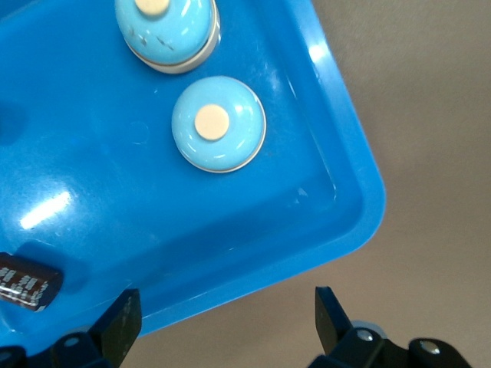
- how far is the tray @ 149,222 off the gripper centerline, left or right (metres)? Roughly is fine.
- 0.06 m left
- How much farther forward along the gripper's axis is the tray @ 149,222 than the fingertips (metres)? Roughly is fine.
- 0.07 m
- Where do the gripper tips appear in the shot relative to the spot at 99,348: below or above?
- above
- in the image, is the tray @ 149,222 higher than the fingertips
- yes
